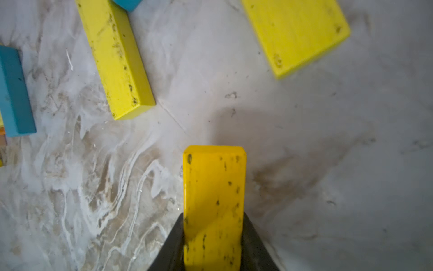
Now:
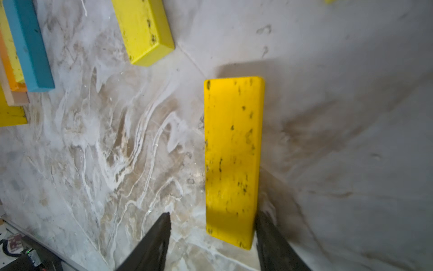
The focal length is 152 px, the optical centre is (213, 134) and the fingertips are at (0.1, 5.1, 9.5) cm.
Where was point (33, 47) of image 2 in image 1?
[15, 94]
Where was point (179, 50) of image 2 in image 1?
[159, 106]
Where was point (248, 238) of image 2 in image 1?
out of view
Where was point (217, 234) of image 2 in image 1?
out of view
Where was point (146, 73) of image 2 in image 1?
[129, 124]
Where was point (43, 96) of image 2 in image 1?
[23, 140]
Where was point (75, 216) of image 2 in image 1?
[52, 265]
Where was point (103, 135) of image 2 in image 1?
[86, 180]
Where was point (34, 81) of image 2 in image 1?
[14, 128]
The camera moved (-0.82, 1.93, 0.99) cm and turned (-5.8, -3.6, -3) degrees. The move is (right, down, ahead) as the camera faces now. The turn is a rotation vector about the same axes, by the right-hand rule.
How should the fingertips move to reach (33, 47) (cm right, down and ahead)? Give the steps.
Same point in image 1: (15, 94)
Lens distortion: small, but non-square pixels can throw off triangulation
Depth ≈ 16.3 cm
Right of the camera ≈ -19.4 cm
Down from the camera ≈ -8.8 cm
Offset = (right, down, depth) − fingertips = (-19.4, -8.8, 16.3) − (0.1, 5.1, 9.5) = (-19.5, -13.9, 6.8) cm
Is that point where the fingertips would close? no
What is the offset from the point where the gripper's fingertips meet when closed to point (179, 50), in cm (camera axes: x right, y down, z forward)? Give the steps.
Same point in image 1: (159, 106)
Lens distortion: small, but non-square pixels can throw off triangulation
Depth ≈ 9.9 cm
Right of the camera ≈ -2.2 cm
Down from the camera ≈ -5.1 cm
Offset = (right, down, depth) − fingertips = (-2.2, -5.1, 9.9) − (0.1, 5.1, 9.5) = (-2.3, -10.2, 0.4) cm
Is that point where the fingertips would close? no
